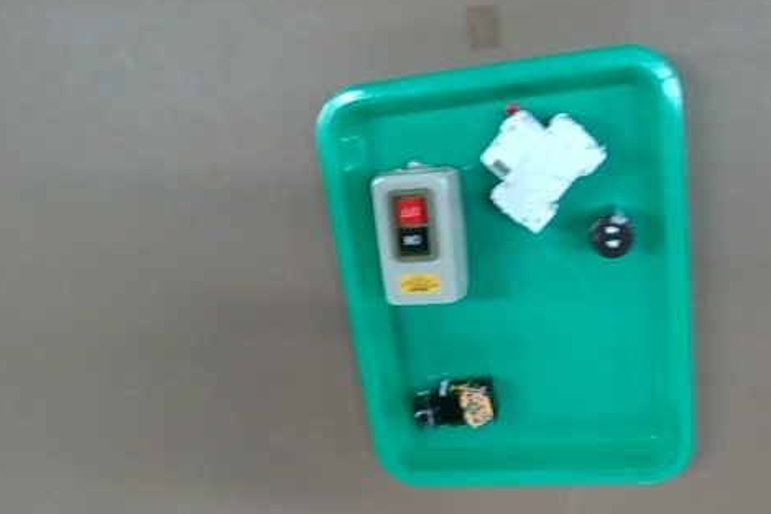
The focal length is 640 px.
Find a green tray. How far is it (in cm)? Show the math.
Location: (577, 332)
Endpoints: (497, 65), (517, 483)
Size in the image = √((517 − 497)² + (483 − 65)²) = 418 px
True size ≈ 33.4 cm
Depth = focal length × true size / size in the image = 640 × 33.4 / 418 = 51.1 cm
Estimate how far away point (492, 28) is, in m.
0.454
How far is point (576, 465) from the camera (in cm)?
53.2
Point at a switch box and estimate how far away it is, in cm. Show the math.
Location: (418, 207)
Endpoints: (412, 166), (428, 303)
Size in the image = √((428 − 412)² + (303 − 166)²) = 138 px
True size ≈ 10.0 cm
Depth = focal length × true size / size in the image = 640 × 10.0 / 138 = 46.4 cm
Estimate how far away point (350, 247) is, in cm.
49.5
